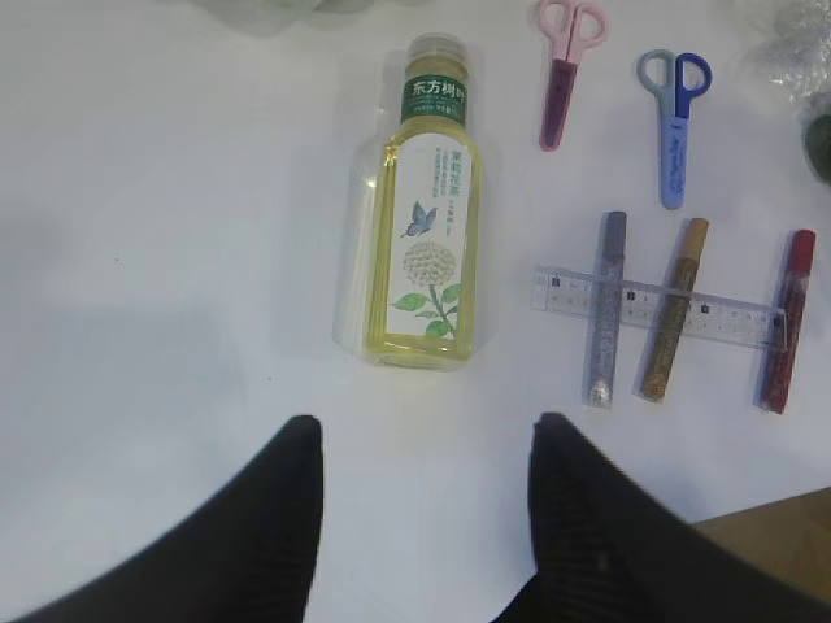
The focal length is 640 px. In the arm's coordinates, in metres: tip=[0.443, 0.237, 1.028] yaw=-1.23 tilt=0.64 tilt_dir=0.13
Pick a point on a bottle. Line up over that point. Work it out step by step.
Bottle: at (422, 219)
Where the gripper would land: (350, 455)
Offset right in the picture: about 0.031 m
Offset up in the picture: about 0.125 m
Picture right, in the arm's axes = (cos(yaw), sin(yaw)) = (cos(-1.23), sin(-1.23)) = (0.334, -0.942)
Picture up, in the arm's axes = (-sin(yaw), cos(yaw)) = (0.942, 0.334)
Move = offset right * picture right + offset up * picture up = 0.031 * (0.334, -0.942) + 0.125 * (0.942, 0.334) = (0.128, 0.013) m
New position = tip + move = (0.443, 0.237) + (0.128, 0.013) = (0.571, 0.250) m
Length of the move = sqrt(0.128^2 + 0.013^2) = 0.129 m
Lined up before moving (within 0.02 m)? 0.129 >= 0.02, so no
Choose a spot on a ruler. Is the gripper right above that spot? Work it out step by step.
Ruler: at (662, 305)
Where the gripper would land: (350, 455)
Offset right in the picture: about 0.197 m
Offset up in the picture: about 0.097 m
Picture right, in the arm's axes = (cos(yaw), sin(yaw)) = (cos(-1.23), sin(-1.23)) = (0.334, -0.942)
Picture up, in the arm's axes = (-sin(yaw), cos(yaw)) = (0.942, 0.334)
Move = offset right * picture right + offset up * picture up = 0.197 * (0.334, -0.942) + 0.097 * (0.942, 0.334) = (0.157, -0.153) m
New position = tip + move = (0.443, 0.237) + (0.157, -0.153) = (0.600, 0.084) m
Length of the move = sqrt(0.157^2 + (-0.153)^2) = 0.219 m
Lined up (within 0.02 m)? 0.219 >= 0.02, so no
